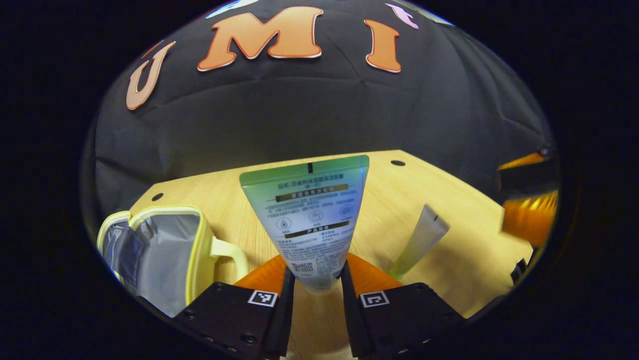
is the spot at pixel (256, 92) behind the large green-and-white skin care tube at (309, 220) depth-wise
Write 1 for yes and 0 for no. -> 1
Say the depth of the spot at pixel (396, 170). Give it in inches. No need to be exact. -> 18 inches
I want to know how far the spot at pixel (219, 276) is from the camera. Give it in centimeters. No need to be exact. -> 16 centimeters
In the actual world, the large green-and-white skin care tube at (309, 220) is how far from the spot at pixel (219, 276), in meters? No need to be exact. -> 0.21 meters
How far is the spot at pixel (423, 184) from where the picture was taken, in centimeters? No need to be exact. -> 36 centimeters
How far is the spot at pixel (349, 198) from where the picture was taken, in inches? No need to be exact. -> 3 inches
